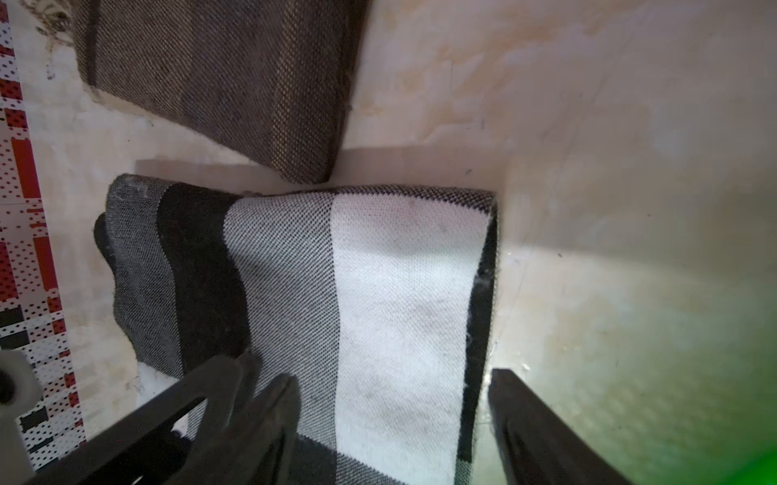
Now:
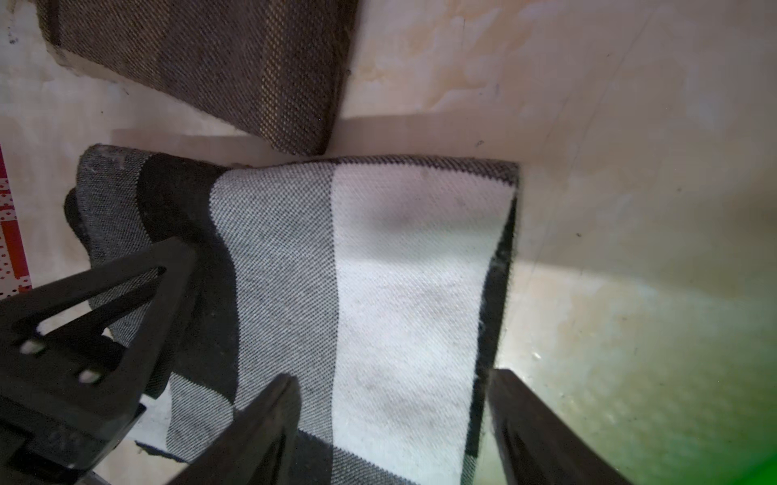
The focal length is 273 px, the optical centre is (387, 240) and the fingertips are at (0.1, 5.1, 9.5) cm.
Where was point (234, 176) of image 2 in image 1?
[245, 204]
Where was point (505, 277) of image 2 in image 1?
[490, 293]
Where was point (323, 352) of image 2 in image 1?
[326, 363]
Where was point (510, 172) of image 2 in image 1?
[486, 202]
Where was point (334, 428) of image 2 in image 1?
[337, 434]
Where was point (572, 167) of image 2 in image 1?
[552, 194]
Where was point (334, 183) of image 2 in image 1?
[332, 211]
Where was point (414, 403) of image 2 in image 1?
[410, 411]
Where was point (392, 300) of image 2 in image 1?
[387, 314]
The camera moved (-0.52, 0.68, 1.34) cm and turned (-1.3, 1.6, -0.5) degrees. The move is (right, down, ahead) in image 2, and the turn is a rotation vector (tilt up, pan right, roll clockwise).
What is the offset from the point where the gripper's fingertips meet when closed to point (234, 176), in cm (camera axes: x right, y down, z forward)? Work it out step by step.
Match in image 1: (245, 204)
Lens distortion: small, but non-square pixels can throw off triangulation
Estimated depth ≈ 15.2 cm
Right of the camera ≈ -8.6 cm
Down from the camera ≈ -3.3 cm
Offset = (right, down, depth) − fingertips = (-8.6, -3.3, 15.2) − (0.1, 5.1, 9.5) = (-8.7, -8.4, 5.7) cm
If I closed now, would that point be between the fingertips? no
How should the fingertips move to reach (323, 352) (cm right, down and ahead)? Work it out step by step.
Match in image 1: (326, 363)
Lens distortion: small
Corrected for the turn = (326, 363) rotated by (1.3, -1.6, 0.5) degrees = (318, 356)
Parallax in x = 318 − 323 = -5 px, too small to triangulate
Estimated depth ≈ 15.4 cm
Right of the camera ≈ -3.6 cm
Down from the camera ≈ 5.9 cm
Offset = (right, down, depth) − fingertips = (-3.6, 5.9, 15.4) − (0.1, 5.1, 9.5) = (-3.7, 0.8, 5.9) cm
If I closed now, would that point be between the fingertips? no
